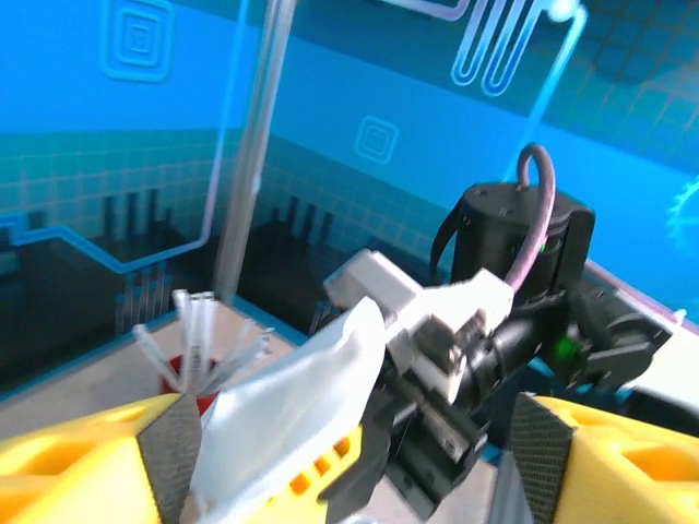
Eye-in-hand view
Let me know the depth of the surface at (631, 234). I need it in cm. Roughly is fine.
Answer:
Depth: 66 cm.
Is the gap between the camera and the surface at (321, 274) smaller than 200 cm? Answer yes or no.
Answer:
yes
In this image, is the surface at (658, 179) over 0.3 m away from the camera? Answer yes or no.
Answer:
yes
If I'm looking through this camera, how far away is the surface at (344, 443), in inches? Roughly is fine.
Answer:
Its depth is about 7 in.
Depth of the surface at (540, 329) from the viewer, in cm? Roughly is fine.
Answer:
26 cm or so.
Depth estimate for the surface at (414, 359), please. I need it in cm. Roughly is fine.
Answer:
18 cm.
